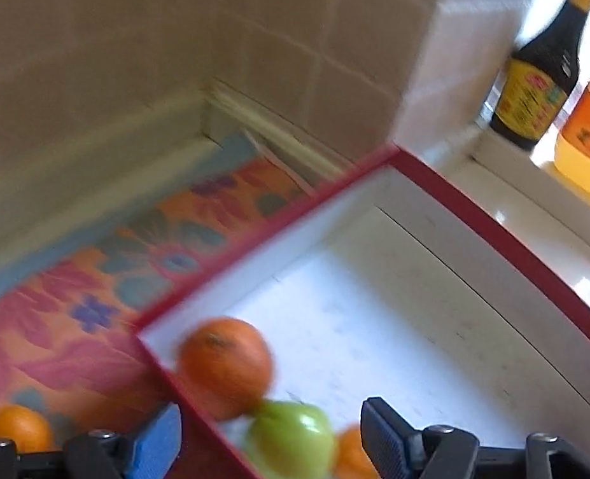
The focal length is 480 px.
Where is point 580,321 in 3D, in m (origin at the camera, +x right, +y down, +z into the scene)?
(0.195, 0.050, 0.278)

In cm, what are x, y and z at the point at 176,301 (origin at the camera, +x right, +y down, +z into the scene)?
(-6.4, 3.3, 24.9)

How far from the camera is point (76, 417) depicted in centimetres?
24.6

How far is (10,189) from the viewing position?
0.32m

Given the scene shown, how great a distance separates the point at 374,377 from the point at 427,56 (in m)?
0.23

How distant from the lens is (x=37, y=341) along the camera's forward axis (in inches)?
10.72

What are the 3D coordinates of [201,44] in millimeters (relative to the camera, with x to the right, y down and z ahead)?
(-85, -185, 414)

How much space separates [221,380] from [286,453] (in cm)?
5.0

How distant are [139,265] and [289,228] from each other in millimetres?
114

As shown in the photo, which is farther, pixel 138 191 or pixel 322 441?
pixel 138 191

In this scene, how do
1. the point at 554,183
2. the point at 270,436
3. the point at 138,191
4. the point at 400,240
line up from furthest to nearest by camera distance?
the point at 554,183, the point at 138,191, the point at 400,240, the point at 270,436

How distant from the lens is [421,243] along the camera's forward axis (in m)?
0.36

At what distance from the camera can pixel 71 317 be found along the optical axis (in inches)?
11.39

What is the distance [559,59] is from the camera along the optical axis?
0.45 meters

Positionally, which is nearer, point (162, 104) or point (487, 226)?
point (487, 226)

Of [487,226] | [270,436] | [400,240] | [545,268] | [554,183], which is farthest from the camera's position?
[554,183]

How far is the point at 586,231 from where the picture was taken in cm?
50.1

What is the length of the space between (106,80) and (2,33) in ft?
0.36

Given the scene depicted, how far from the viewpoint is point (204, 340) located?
0.24 metres

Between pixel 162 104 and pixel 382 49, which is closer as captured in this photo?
pixel 382 49

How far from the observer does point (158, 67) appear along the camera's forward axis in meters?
0.39

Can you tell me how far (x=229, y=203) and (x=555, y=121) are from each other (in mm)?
401

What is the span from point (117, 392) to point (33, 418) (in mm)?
60
